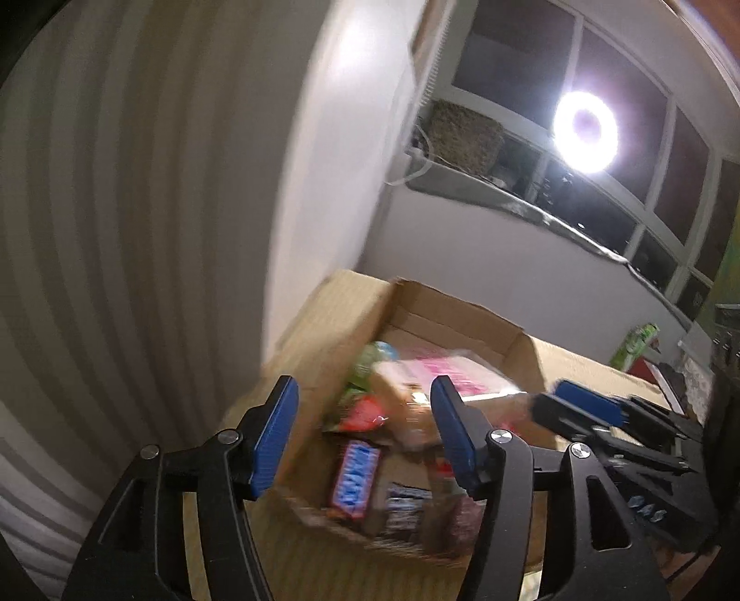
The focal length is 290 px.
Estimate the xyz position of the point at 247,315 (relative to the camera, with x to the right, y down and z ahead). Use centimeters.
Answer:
(-8.2, 0.6, 18.9)

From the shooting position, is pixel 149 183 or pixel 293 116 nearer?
pixel 293 116

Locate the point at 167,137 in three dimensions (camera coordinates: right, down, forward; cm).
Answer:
(-13.3, -11.5, 13.2)

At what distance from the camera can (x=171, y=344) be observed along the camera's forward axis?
0.757 ft

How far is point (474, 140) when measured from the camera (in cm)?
111.7

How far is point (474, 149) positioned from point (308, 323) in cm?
128.5

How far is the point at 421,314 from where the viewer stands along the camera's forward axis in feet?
1.001

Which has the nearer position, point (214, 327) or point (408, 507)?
point (408, 507)

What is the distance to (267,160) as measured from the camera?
0.434 feet

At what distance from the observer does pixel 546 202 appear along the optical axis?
0.715 meters

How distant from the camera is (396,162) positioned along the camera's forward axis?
2.211ft

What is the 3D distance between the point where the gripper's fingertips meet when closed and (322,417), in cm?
7.1

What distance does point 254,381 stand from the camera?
0.223m

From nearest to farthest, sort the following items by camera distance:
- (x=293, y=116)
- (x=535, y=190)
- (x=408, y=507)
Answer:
(x=293, y=116), (x=408, y=507), (x=535, y=190)

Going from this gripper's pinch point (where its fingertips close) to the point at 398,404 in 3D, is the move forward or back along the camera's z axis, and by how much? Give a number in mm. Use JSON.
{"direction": "forward", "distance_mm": 36}

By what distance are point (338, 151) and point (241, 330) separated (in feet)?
0.578

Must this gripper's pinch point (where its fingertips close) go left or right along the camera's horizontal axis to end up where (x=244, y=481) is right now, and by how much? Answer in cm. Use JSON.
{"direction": "left", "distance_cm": 3.2}

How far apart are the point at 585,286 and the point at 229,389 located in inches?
38.58

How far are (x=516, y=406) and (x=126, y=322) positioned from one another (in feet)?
1.072

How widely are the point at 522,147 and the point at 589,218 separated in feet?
1.932

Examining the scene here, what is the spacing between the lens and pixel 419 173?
673 millimetres

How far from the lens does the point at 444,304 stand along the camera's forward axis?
0.975ft

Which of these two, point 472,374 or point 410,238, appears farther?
point 410,238

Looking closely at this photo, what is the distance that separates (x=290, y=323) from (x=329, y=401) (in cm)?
11.2

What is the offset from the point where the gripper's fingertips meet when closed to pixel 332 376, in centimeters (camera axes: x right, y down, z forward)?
(-2.0, 1.0, 5.2)

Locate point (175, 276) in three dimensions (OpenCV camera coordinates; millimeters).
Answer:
(-148, -25, 188)

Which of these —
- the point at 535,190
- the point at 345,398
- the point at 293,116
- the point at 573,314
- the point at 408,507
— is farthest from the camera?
the point at 535,190
